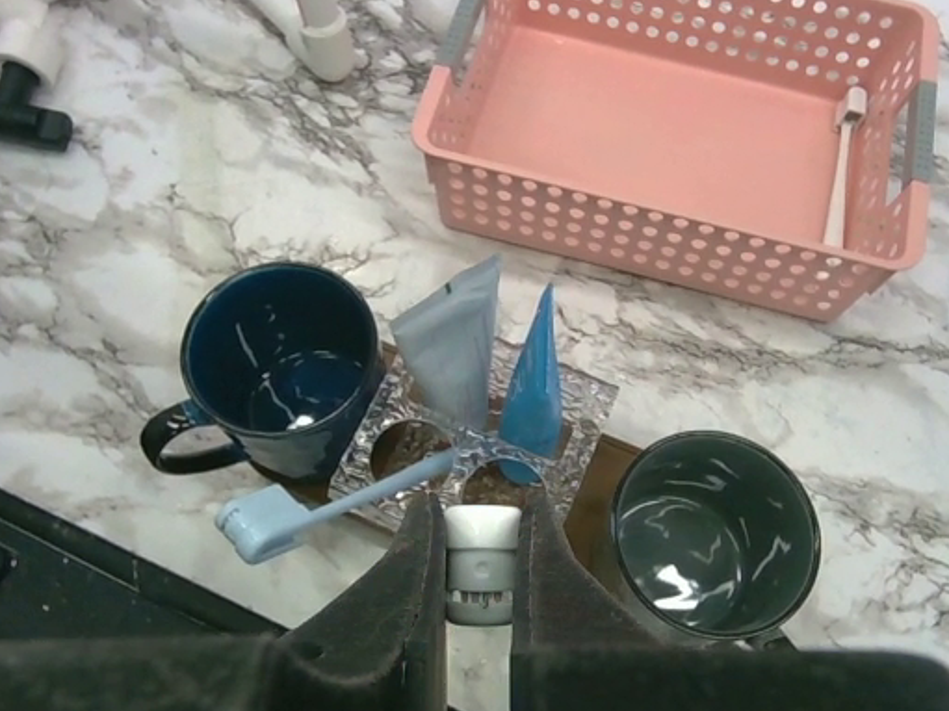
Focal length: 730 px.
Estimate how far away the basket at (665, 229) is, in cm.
42.7
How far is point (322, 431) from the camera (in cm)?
32.4
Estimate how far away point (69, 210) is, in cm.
48.1
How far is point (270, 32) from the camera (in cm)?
54.2
